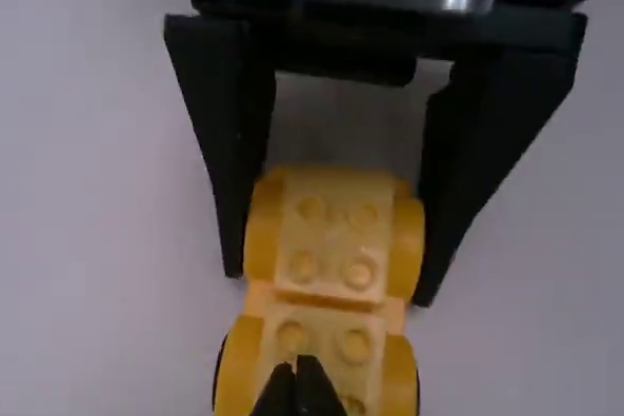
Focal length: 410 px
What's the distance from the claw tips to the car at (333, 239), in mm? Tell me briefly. Close to 40mm.
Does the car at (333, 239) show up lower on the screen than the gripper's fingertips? No.
